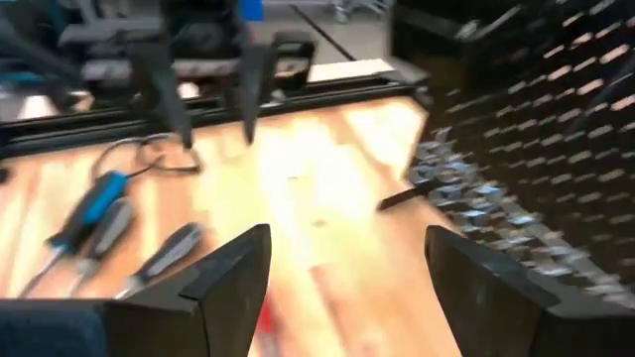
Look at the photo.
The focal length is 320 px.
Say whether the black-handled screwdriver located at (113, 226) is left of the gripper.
Yes.
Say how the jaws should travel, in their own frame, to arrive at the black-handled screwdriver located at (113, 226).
9.9 inches to the left; 5.0 inches down; 9.2 inches forward.
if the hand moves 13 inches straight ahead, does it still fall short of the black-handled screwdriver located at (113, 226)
No.
